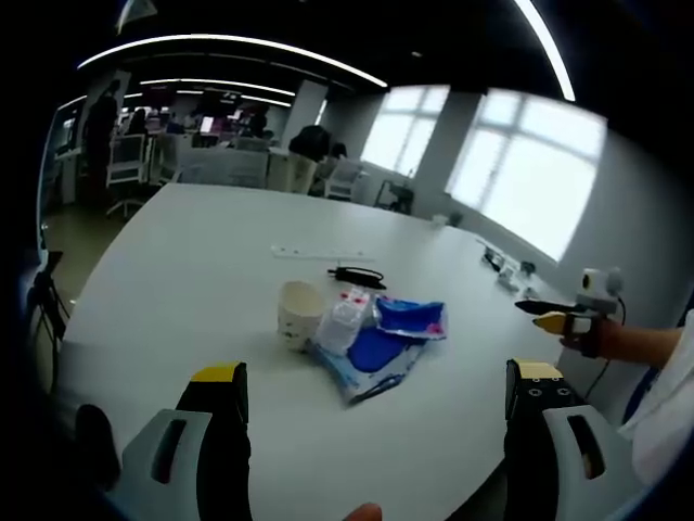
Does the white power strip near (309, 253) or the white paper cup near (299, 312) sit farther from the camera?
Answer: the white power strip
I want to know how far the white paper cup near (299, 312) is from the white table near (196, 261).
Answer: about 29.7 cm
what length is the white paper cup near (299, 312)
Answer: about 9.8 cm
